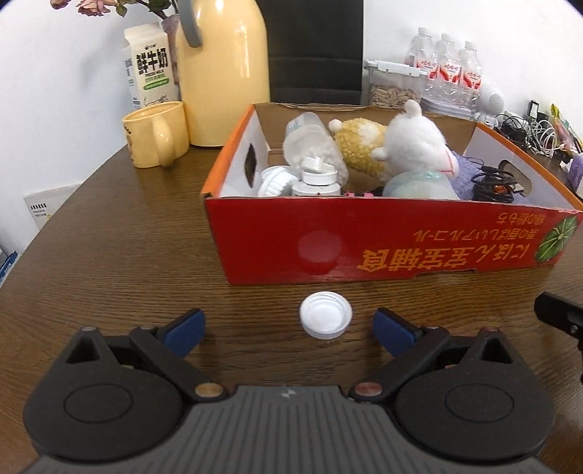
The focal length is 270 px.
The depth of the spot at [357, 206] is 5 in.
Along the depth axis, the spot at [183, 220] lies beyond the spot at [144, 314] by 3 in.
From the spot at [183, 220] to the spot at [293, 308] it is 6 in.
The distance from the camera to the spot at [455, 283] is 7 in.
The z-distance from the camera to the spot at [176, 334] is 4 in.
